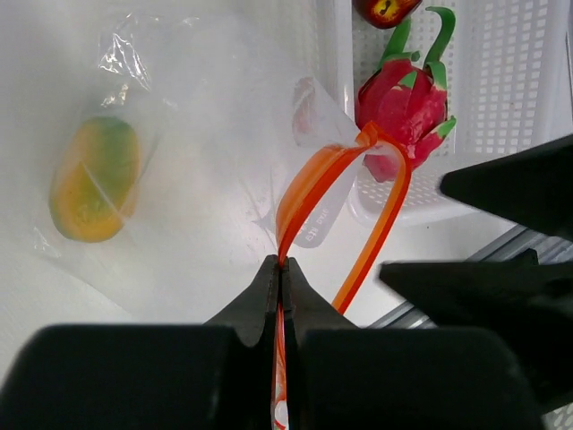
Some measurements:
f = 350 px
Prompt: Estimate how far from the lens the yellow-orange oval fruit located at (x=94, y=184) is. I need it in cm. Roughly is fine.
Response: 31 cm.

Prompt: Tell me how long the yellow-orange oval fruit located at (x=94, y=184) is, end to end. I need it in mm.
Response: 117 mm.

